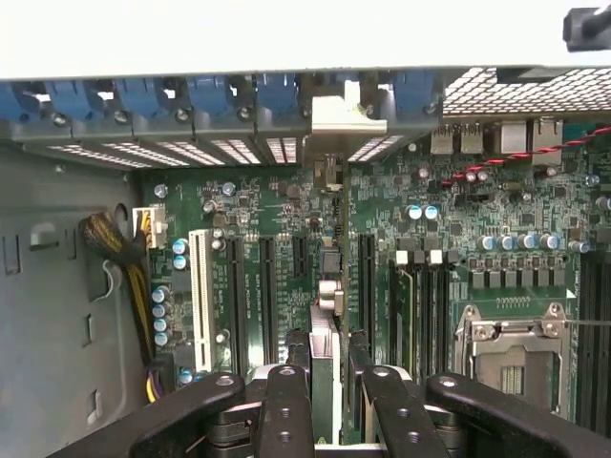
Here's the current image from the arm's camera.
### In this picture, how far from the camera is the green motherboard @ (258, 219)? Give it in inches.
Roughly 9.2 inches.

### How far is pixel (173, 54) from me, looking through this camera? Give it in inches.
Roughly 3.2 inches.

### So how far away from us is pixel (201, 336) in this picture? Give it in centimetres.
Roughly 22.6 centimetres.

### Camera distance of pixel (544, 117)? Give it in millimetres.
Roughly 203 millimetres.

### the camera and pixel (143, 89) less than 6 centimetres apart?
No.

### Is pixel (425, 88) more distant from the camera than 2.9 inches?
Yes.

